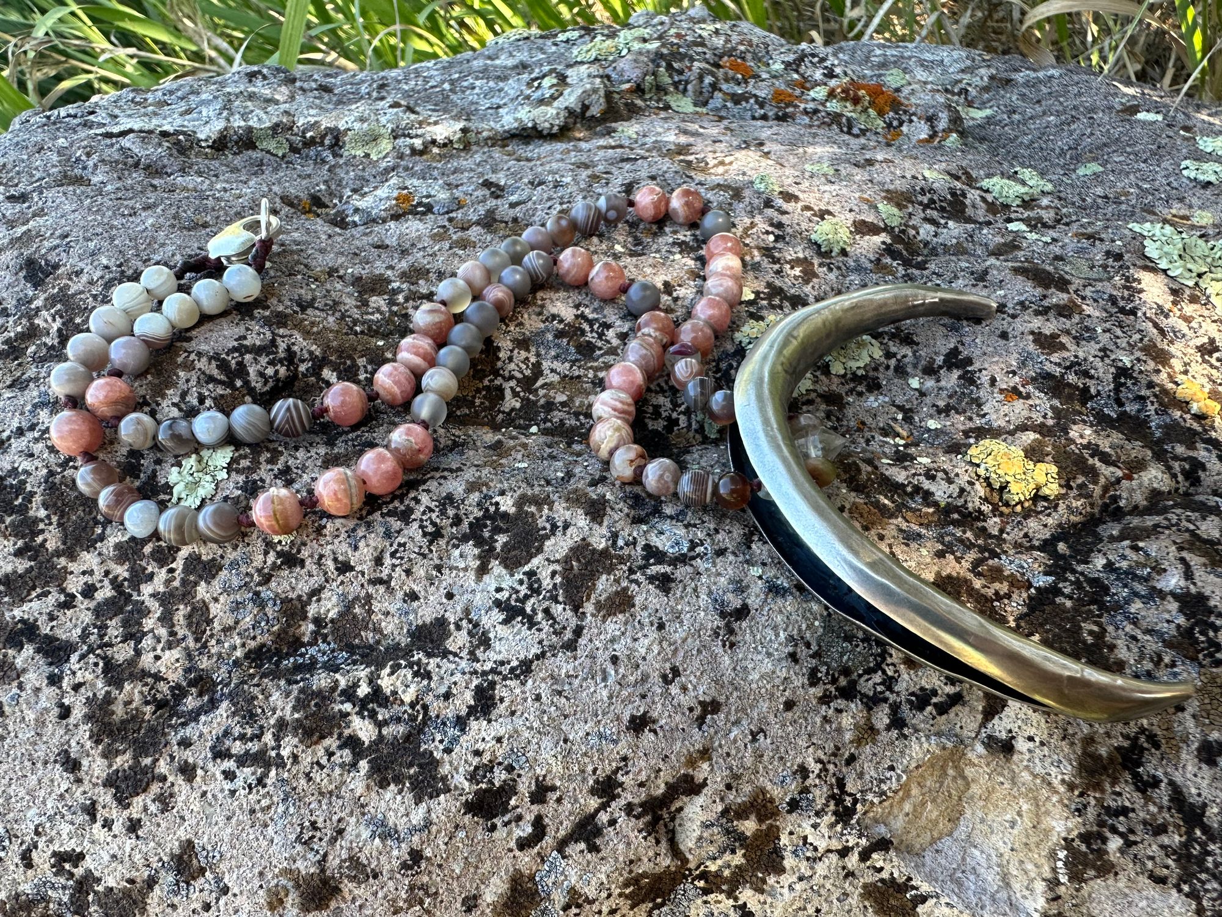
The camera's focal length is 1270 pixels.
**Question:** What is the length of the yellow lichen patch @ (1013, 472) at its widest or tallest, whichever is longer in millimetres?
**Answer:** 21 millimeters

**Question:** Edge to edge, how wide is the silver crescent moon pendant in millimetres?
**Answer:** 63 millimeters

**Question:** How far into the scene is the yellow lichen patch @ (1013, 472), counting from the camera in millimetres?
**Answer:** 270 millimeters

